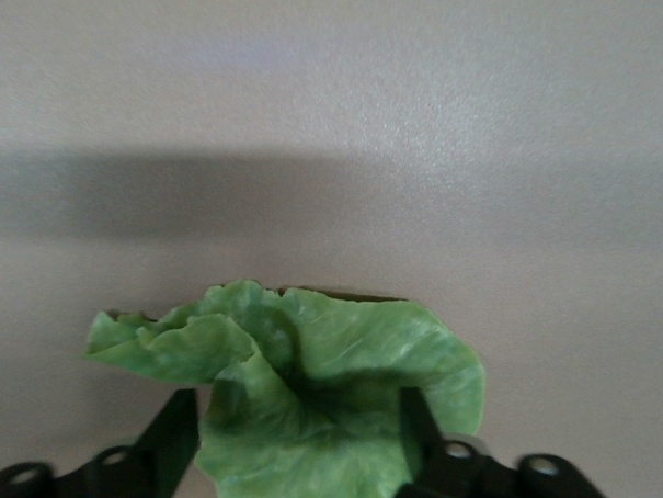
Prompt: Checking: how far is pixel <398, 233> from my camera right now?
Response: 16.2 cm

Prompt: Length of the straight line joining pixel <494, 147> and pixel <504, 381>?
Response: 9.6 cm

Prompt: how far between pixel <367, 292> and pixel <562, 399>
Response: 9.8 cm

Prompt: Please report how much more distance separates the camera from pixel <562, 399> than from pixel <473, 403>.
Response: 2.9 cm

Prompt: What's the 3D distance pixel <398, 233> to pixel <476, 378>?
Response: 5.9 cm

Prompt: What is the distance between the camera and pixel <367, 292>?
Response: 16.7 cm

